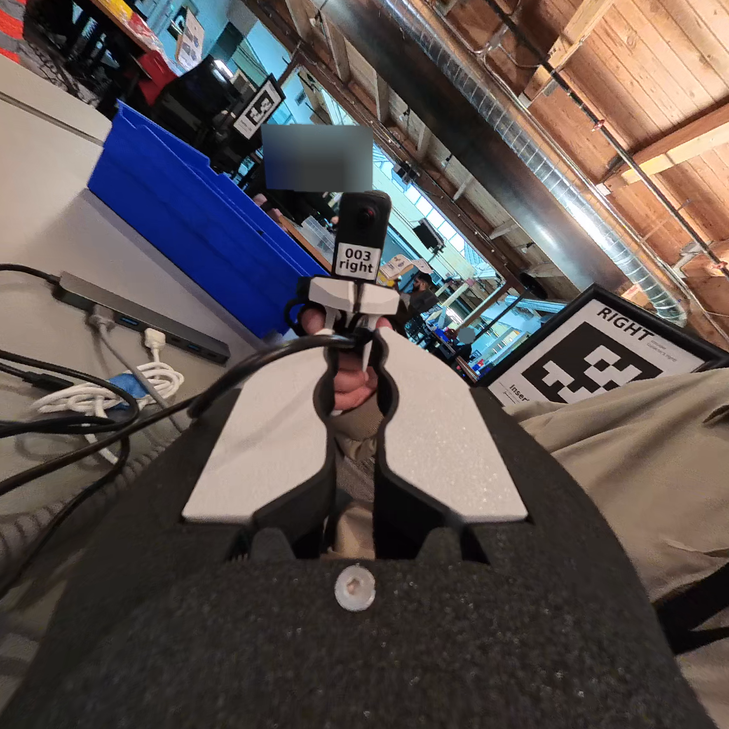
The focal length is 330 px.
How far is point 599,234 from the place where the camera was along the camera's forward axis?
338.6 cm

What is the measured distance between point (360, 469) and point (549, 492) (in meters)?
0.32

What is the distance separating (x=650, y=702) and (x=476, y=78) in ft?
13.88

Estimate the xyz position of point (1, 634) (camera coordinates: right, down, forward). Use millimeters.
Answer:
(-121, 90, 111)

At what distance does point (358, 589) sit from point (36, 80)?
83.7 cm

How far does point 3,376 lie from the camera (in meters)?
0.17

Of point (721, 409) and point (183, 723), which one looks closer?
point (183, 723)

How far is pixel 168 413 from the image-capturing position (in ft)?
0.59

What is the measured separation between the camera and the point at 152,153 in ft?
1.17

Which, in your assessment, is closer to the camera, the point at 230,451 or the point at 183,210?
the point at 230,451

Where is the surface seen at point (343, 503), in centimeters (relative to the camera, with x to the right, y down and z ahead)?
(-2.3, 15.0, 35.7)

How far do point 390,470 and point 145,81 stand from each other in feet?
10.66

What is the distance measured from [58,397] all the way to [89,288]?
128 mm

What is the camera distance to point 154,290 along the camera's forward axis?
0.33 metres

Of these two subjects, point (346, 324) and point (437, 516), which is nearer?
point (437, 516)

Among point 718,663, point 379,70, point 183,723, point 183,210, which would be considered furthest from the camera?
point 379,70

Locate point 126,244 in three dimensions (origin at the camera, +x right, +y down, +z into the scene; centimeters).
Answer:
(-25.6, -12.8, 35.3)

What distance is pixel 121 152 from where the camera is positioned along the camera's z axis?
0.36 metres

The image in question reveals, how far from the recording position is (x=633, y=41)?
2521 mm

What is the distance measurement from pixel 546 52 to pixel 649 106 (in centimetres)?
105.1

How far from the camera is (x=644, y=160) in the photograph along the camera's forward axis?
2858 millimetres

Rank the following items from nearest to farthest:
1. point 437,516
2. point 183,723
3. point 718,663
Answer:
1. point 183,723
2. point 437,516
3. point 718,663

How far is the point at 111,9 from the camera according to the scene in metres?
2.07
